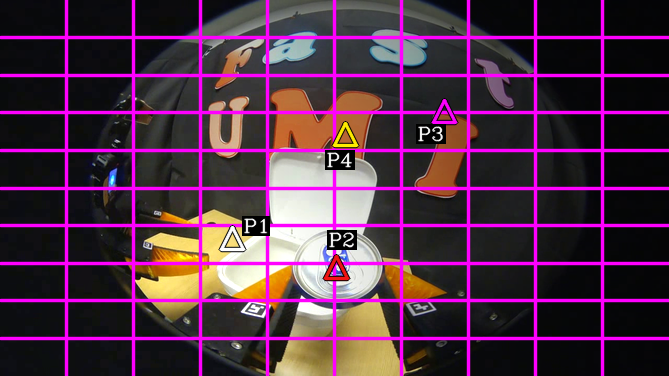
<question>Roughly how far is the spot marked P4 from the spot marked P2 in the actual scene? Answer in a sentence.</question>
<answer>It comes to 407 mm.</answer>
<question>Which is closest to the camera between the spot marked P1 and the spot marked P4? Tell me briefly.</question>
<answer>The spot marked P4, I think.</answer>
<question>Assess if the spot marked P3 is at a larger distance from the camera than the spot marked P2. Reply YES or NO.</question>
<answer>YES</answer>
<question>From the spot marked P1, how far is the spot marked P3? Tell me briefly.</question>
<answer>Around 883 mm, point to point.</answer>
